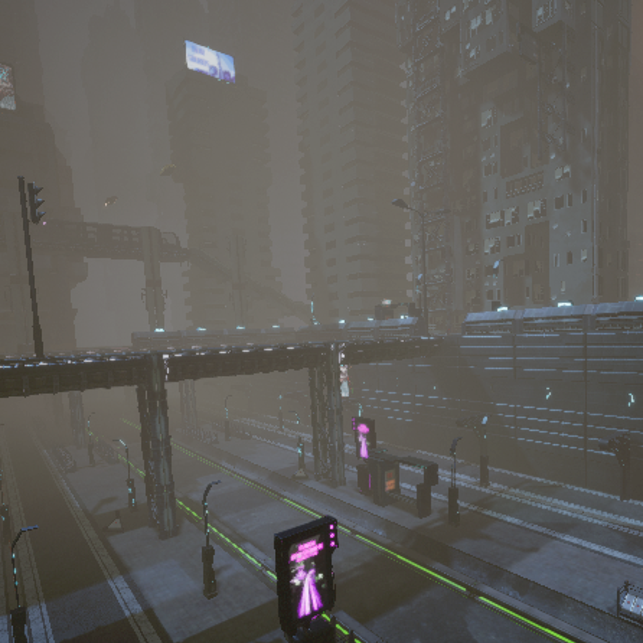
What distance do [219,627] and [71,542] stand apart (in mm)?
15837

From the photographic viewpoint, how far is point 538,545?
24293 mm

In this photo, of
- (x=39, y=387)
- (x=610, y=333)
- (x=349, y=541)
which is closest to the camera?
(x=39, y=387)

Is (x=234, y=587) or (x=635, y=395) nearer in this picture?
(x=234, y=587)

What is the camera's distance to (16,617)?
17.9 metres

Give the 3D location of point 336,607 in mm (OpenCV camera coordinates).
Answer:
(734, 13769, 20738)

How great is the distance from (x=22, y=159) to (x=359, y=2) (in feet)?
192

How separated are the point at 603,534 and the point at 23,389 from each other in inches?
1332

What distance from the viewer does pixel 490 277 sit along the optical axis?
2210 inches

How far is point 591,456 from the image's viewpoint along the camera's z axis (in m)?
32.1

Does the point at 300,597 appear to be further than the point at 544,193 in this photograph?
No

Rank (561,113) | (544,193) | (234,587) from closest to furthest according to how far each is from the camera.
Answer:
1. (234,587)
2. (561,113)
3. (544,193)

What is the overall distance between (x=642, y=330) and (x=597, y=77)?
31.5 meters

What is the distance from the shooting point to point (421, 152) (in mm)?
62298

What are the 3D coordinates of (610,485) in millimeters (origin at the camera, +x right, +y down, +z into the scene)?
(21405, 12109, 31100)

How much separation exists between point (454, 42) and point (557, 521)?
56.4 m

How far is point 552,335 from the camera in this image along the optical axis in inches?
1374

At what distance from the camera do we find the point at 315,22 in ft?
283

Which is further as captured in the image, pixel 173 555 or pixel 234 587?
pixel 173 555

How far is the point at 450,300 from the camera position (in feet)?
193

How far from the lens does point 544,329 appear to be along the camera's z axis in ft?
119

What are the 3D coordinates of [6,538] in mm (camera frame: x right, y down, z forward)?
(-20339, 14275, 30641)

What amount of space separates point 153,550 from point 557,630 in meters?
22.9
